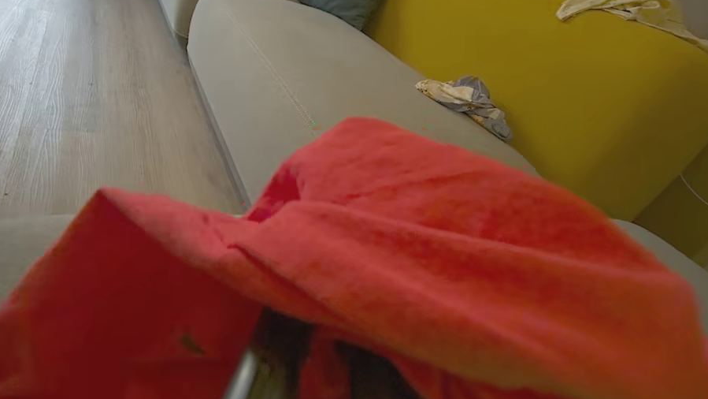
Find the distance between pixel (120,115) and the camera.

The camera is 1023 mm from pixel (120,115).

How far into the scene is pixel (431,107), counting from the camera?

Close to 819 mm.

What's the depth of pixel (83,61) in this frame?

1176 mm or so.

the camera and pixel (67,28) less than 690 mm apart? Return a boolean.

false

